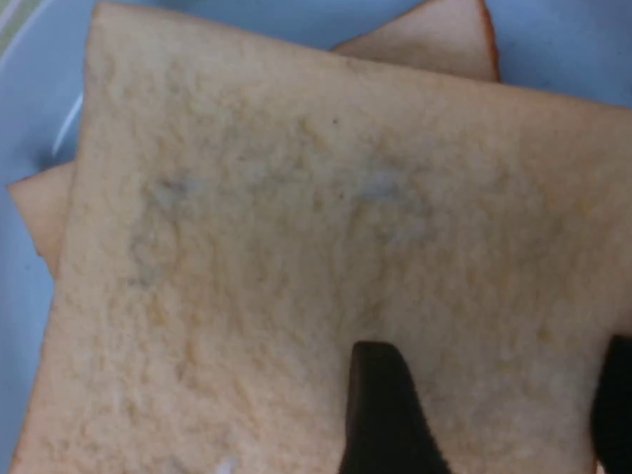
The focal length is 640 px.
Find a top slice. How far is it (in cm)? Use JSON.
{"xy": [294, 219], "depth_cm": 11.7}
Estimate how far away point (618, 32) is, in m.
0.124
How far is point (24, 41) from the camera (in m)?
0.153
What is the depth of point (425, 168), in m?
0.112
